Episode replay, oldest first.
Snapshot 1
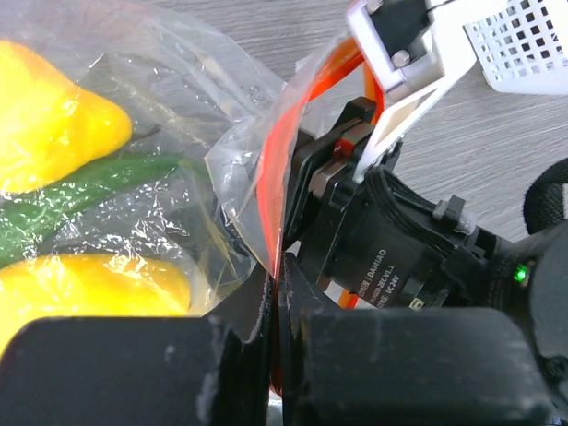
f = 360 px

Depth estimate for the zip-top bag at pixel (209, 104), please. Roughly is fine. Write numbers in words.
twenty-seven centimetres
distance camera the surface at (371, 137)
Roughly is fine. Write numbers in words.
fifteen centimetres
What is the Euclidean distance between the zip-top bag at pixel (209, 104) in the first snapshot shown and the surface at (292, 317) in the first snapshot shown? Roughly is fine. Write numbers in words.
twenty-two centimetres
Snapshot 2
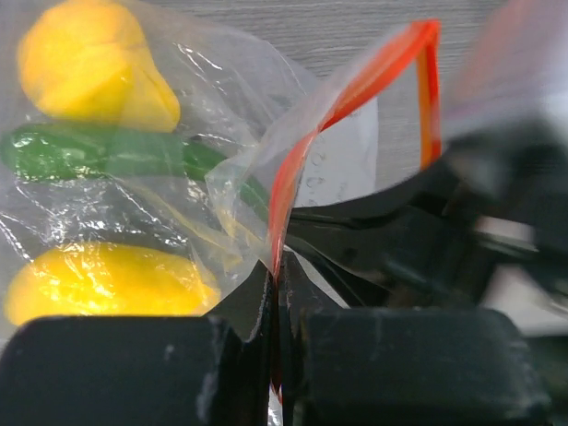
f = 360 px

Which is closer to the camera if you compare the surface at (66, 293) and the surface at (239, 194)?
the surface at (66, 293)
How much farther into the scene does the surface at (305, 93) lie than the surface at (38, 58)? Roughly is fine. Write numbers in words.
six centimetres
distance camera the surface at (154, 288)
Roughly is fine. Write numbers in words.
twenty-four centimetres
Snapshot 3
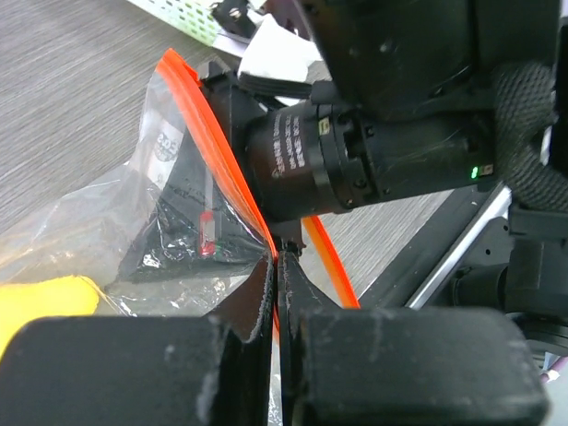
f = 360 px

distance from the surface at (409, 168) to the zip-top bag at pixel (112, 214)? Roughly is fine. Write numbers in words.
twenty-five centimetres
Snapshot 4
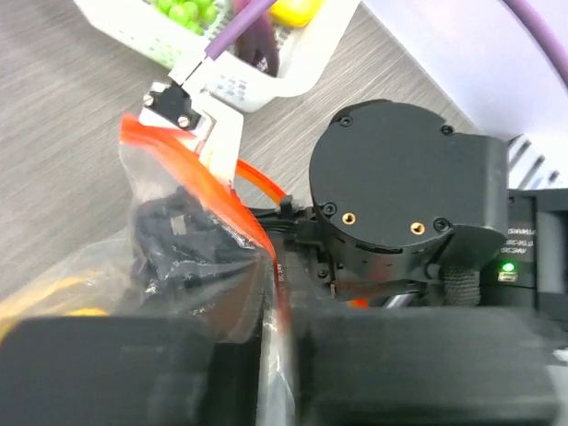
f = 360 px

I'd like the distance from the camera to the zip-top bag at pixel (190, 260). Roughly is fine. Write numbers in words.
seventeen centimetres
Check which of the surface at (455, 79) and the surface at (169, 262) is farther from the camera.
the surface at (455, 79)
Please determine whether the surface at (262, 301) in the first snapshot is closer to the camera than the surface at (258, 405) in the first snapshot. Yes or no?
no
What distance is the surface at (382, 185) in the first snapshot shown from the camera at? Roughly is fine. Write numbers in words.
fifteen centimetres
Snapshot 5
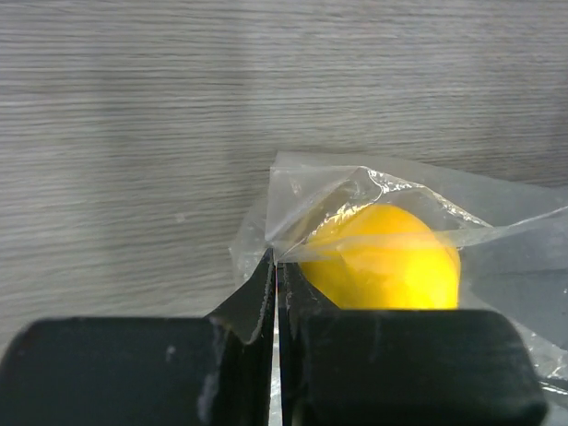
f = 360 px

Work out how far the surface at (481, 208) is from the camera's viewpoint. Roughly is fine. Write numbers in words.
twenty centimetres
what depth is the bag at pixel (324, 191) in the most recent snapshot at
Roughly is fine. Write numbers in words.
seventeen centimetres
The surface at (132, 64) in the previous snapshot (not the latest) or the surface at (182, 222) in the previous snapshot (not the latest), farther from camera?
the surface at (132, 64) in the previous snapshot (not the latest)
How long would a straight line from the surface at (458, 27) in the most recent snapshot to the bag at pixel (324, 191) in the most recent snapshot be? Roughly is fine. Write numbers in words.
ten centimetres
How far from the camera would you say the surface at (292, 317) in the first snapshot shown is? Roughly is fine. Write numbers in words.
eight centimetres
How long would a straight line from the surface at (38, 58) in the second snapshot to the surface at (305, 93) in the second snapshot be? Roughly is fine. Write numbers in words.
eighteen centimetres
